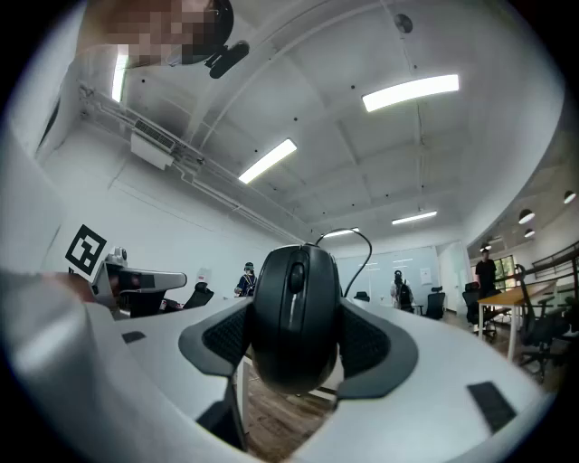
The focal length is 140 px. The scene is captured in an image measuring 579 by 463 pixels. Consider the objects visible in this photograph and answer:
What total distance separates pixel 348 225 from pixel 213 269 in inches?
183.79

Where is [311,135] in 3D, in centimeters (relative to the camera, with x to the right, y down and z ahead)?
(36.4, -184.7, 226.8)

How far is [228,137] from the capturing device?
2.262m

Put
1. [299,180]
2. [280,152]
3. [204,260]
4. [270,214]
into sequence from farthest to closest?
[270,214]
[299,180]
[204,260]
[280,152]

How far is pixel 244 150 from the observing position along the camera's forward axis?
2.567m

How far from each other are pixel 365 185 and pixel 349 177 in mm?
692

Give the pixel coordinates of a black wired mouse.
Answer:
(294, 311)

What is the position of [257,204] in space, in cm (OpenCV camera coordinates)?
(-103.1, -80.3, 389.4)

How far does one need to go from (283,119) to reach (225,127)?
1105 millimetres

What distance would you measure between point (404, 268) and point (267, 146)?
4914 millimetres

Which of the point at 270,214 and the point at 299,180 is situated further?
the point at 270,214

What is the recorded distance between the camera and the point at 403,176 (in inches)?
107.90

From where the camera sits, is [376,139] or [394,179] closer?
[376,139]

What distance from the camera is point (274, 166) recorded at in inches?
121.13

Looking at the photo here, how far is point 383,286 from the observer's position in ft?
11.829

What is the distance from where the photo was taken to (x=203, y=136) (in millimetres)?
2110

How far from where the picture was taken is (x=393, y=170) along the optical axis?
104.55 inches

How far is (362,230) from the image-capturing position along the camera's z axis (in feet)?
15.503
